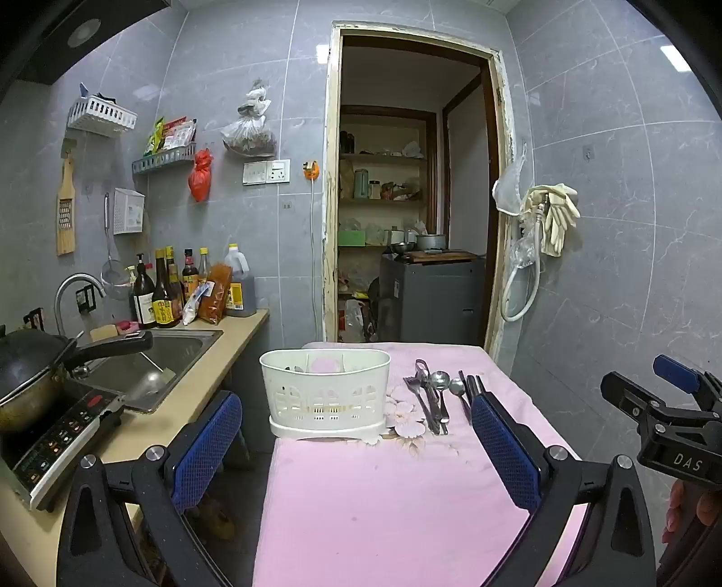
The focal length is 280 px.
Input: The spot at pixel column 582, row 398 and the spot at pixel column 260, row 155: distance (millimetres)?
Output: Approx. 1353 millimetres
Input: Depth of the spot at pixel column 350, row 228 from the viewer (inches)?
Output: Approx. 82.1 inches
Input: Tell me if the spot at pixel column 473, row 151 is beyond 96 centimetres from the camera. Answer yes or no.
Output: Yes
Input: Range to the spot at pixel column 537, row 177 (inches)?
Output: Approx. 33.3 inches
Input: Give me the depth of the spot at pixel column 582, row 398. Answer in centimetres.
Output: Approx. 66.0 centimetres
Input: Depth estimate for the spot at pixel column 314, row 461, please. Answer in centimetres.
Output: Approx. 34.9 centimetres
